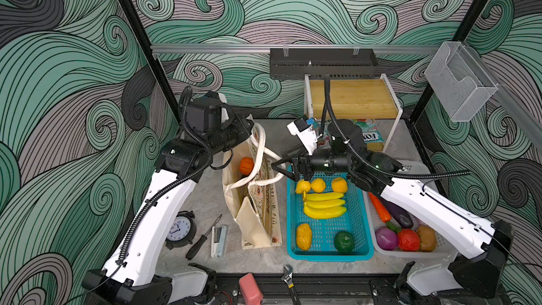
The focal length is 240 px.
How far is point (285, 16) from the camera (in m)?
0.895
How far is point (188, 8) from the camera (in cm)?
86.5
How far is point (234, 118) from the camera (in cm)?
58.7
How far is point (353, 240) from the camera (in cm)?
82.2
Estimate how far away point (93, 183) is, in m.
0.720
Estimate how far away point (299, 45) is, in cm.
96.6
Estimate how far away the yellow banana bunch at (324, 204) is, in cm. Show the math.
Physical size ≈ 15.1 cm
Opposite edges: (303, 204), (344, 204)
Size in the image = 344 − 303 = 41 px
Distance = focal length × physical size ÷ size in the image = 240 × 15.1 ÷ 41 = 88.4 cm
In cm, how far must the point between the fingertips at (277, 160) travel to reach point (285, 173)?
6.2
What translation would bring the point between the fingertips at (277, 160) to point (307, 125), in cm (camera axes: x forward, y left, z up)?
-7.2, -7.5, 8.8
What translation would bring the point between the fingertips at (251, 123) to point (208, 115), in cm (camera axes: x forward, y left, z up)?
-20.8, 5.5, 0.2
